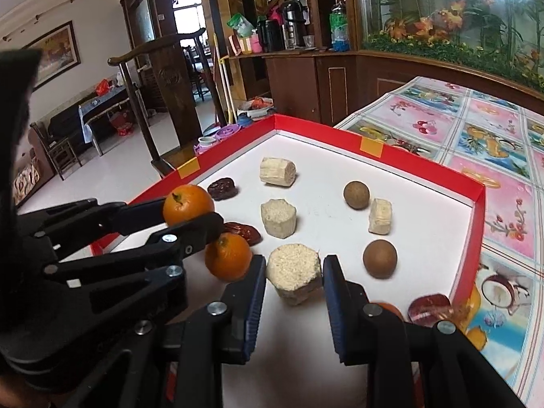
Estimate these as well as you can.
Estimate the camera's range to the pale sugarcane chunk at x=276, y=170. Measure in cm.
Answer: Looks like 21.9 cm.
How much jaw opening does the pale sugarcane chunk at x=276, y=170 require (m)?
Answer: Something like 0.033 m.
